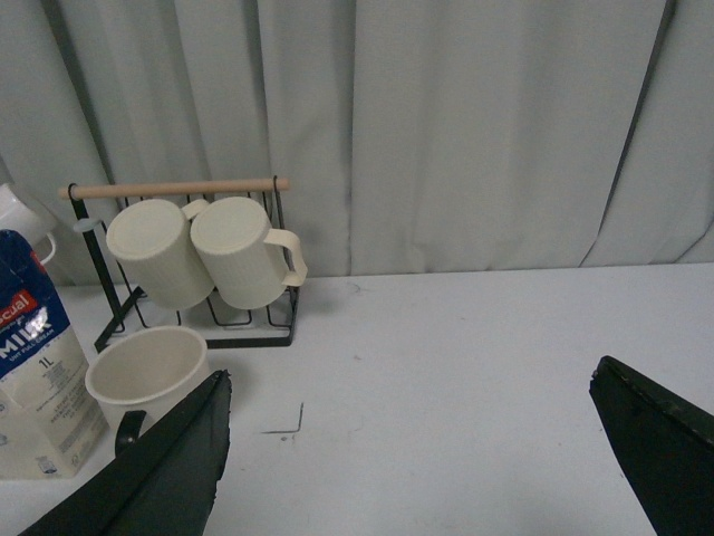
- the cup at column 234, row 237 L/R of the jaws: left
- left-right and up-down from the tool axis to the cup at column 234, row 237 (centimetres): 12.4 left, 10.9 down
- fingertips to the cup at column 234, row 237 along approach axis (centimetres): 30.0
